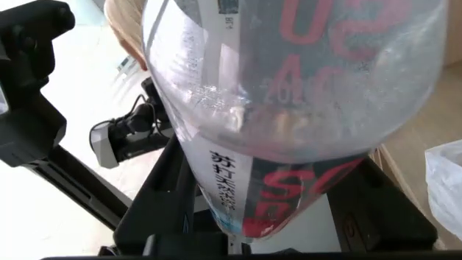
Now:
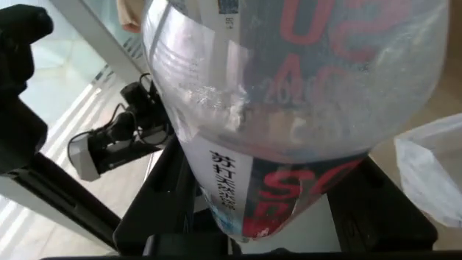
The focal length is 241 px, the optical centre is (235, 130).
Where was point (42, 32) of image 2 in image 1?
[63, 28]
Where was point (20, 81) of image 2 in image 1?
[41, 77]
